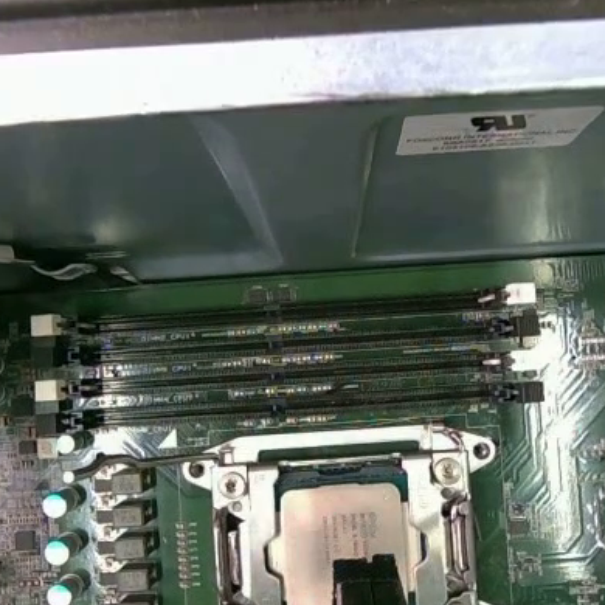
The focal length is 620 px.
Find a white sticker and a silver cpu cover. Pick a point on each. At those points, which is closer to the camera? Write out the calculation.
White sticker: at (542, 127), depth ≈ 9.6 cm
Silver cpu cover: at (401, 504), depth ≈ 19.7 cm
Comparison: 9.6 < 19.7
Closer: white sticker
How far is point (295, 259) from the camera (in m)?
0.192
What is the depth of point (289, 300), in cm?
20.5
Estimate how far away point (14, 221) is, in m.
0.138
